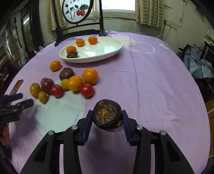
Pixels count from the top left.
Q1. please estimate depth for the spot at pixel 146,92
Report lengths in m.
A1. 0.171

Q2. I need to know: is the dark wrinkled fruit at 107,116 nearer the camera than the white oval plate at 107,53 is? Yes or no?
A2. Yes.

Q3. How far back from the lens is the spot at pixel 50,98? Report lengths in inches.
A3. 6.7

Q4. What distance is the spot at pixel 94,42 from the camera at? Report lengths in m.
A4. 0.347

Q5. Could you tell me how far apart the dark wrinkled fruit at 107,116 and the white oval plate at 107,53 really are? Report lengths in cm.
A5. 18.0

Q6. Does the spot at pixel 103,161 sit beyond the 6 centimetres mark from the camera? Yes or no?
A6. Yes.

